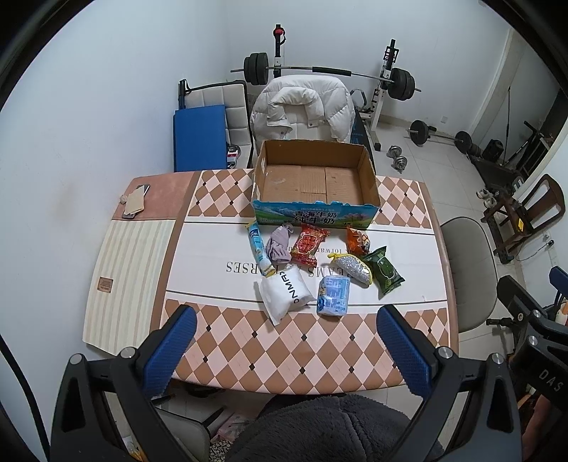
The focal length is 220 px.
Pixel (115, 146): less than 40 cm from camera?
No
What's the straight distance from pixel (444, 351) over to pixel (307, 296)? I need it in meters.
The distance is about 0.419 m.
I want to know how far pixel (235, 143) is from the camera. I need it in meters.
1.211 m or so.
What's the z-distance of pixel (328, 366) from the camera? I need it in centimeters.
43.9 cm or so.
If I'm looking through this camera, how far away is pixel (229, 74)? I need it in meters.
Roughly 1.538 m from the viewpoint.
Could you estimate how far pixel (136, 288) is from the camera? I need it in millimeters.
About 520 mm.
